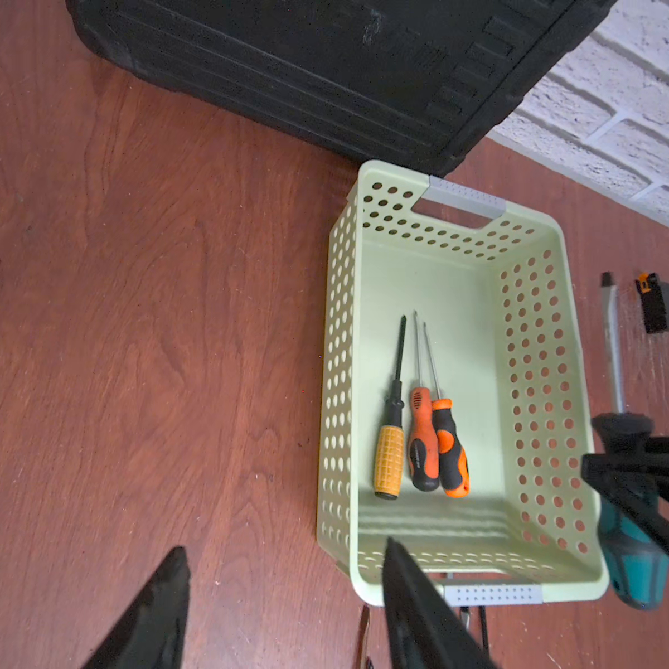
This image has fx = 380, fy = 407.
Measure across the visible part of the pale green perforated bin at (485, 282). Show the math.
Real size: about 29.2 cm
Opposite edges: (462, 187), (462, 604)
Size in pixels = 604 - 187 = 417 px
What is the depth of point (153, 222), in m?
0.32
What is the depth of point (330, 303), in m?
0.33
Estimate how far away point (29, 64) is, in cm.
32.3
